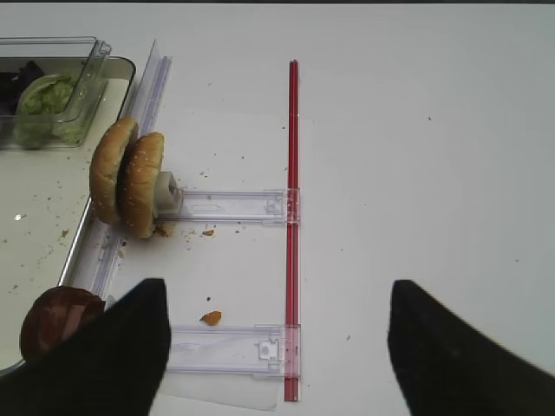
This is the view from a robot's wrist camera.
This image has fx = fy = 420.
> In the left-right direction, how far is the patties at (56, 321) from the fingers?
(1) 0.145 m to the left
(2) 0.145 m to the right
1
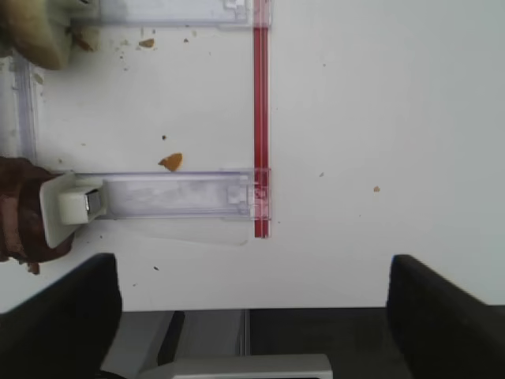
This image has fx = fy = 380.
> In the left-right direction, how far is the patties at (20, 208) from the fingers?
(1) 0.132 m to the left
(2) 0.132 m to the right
1
